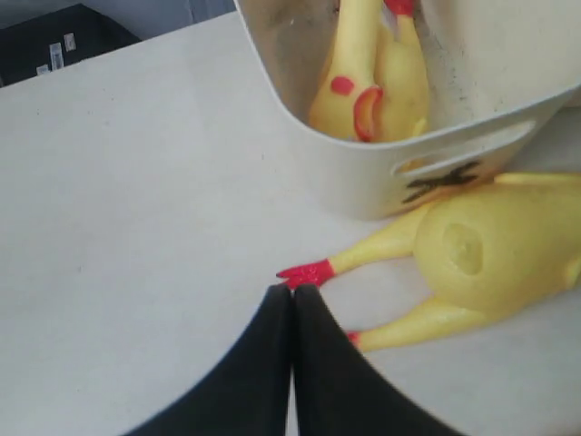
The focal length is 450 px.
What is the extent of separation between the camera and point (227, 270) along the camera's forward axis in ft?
1.115

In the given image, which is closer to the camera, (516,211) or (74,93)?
(516,211)

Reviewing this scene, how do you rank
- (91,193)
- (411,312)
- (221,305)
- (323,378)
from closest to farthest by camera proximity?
(323,378)
(411,312)
(221,305)
(91,193)

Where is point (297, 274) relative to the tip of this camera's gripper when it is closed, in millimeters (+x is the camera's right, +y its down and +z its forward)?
(4, 25, 213)

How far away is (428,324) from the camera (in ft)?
0.956

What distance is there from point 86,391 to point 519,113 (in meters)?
0.323

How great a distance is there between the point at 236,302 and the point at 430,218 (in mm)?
151

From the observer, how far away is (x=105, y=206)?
0.373 meters

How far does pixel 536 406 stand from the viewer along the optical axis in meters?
0.283

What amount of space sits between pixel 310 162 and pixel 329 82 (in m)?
0.053

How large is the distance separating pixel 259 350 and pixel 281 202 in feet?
0.899

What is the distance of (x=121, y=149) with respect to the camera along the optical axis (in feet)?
1.290

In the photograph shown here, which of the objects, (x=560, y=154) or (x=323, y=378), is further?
(x=560, y=154)

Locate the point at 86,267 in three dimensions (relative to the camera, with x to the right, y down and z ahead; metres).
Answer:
(-0.159, 0.055, 0.354)

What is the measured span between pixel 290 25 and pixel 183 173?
0.555ft

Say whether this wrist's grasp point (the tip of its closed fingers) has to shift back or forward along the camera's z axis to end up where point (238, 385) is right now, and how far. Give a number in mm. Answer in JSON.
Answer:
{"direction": "back", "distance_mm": 48}

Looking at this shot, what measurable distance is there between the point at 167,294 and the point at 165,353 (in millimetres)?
42

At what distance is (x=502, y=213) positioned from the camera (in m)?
0.255

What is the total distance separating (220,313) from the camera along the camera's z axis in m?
0.328

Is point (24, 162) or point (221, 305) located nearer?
point (221, 305)

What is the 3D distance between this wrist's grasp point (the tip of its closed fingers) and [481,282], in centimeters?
17.1

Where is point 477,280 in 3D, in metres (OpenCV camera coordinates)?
(0.105, 0.046, 0.253)

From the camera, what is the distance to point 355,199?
0.959 ft

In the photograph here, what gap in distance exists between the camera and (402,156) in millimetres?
217

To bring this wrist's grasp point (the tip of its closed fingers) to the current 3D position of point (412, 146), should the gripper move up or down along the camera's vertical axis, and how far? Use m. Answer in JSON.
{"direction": "up", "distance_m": 0.055}

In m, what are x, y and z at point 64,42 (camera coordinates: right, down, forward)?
(-0.364, -0.251, 0.730)

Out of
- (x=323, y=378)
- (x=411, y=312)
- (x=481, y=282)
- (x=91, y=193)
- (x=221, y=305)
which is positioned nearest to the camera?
(x=323, y=378)
